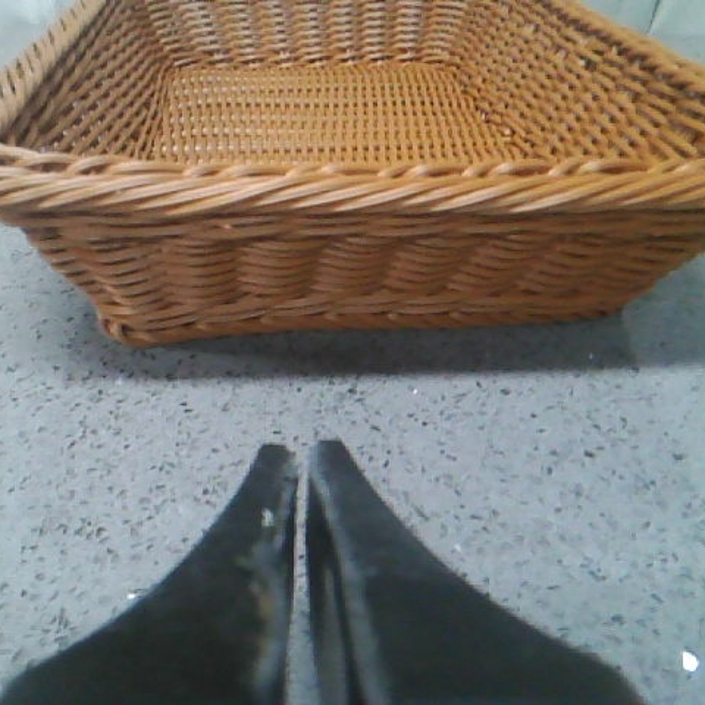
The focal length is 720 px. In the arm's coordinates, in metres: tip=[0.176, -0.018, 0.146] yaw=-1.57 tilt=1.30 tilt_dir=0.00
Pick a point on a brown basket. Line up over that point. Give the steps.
Brown basket: pixel (342, 193)
Going straight down, the gripper lands at: (284, 676)
Gap right in the picture ≈ 0.010 m
Gap up in the picture ≈ 0.084 m
Picture right, in the arm's axes = (cos(yaw), sin(yaw)) = (cos(-1.57), sin(-1.57)) = (0.001, -1.000)
Picture up, in the arm's axes = (-sin(yaw), cos(yaw)) = (1.000, 0.001)
Move = gap right × picture right + gap up × picture up = 0.010 × (0.001, -1.000) + 0.084 × (1.000, 0.001) = (0.084, -0.010) m
New position = tip + move = (0.176, -0.018) + (0.084, -0.010) = (0.260, -0.028) m
Distance to move = √(0.084² + (-0.010)²) = 0.085 m
Lined up before moving (within 0.02 m)? 0.085 ≥ 0.02, so no
